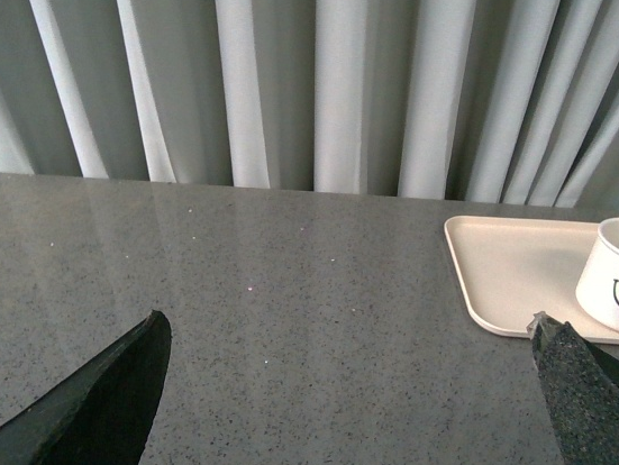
[request] The spot at column 24, row 380 — depth? Report lengths in centimetres. Round it. Don't use digits.
[reply] Thirty-eight centimetres
[request] Report the point-to-point distance between the spot at column 145, row 101 and the spot at column 510, row 212. Report lengths in centimetres. Round it. Don't use digits.
[reply] Fifty-four centimetres
[request] What is the direct line distance between the spot at column 24, row 380 and the spot at column 429, row 375? Report lengths in centimetres. Round it. Don't use digits.
[reply] Thirty-five centimetres
[request] For this image, is the camera closer to the spot at column 539, row 112 or not, when compared with the spot at column 429, row 375?
[reply] No
[request] I'm wondering how far the spot at column 281, row 248 is from the spot at column 539, row 112. Report lengths in centimetres. Round it. Don't use digits.
[reply] Thirty-eight centimetres
[request] farther from camera: the spot at column 510, row 212 than the spot at column 281, row 248?
[reply] Yes
[request] The spot at column 145, row 101 or the spot at column 171, row 288: which one is farther away from the camera?
[reply] The spot at column 145, row 101
